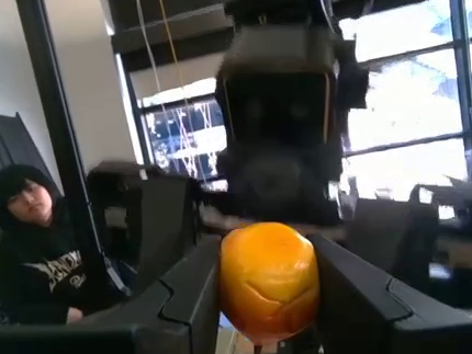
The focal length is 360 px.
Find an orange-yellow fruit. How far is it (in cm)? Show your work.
Location: (269, 283)
Endpoints: (264, 222), (273, 339)
Apparent span = √((273 − 264)² + (339 − 222)²) = 117 px
Actual span ≈ 3.0 cm
Depth = focal length × actual span / apparent span = 360 × 3.0 / 117 = 9.2 cm
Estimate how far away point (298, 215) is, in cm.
15.7
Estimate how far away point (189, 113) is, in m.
3.66
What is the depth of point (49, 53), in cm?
58.9
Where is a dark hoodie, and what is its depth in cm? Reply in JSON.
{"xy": [41, 275], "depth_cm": 118.8}
